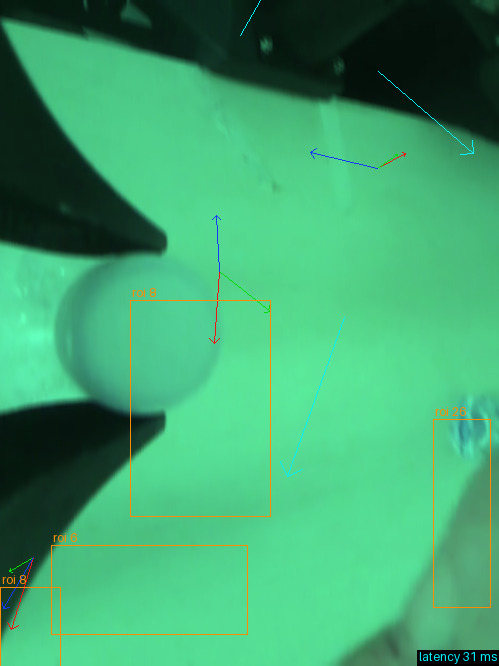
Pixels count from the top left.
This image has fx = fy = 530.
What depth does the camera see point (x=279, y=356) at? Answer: Roughly 41.4 cm
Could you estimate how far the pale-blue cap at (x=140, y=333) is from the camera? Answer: Roughly 10.6 cm
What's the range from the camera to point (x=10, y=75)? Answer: Roughly 6.3 cm
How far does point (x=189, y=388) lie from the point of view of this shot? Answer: Roughly 11.1 cm
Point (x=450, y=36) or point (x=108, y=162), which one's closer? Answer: Point (x=108, y=162)
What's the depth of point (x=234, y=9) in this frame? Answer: Roughly 38.3 cm
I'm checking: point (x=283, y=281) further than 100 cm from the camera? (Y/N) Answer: N
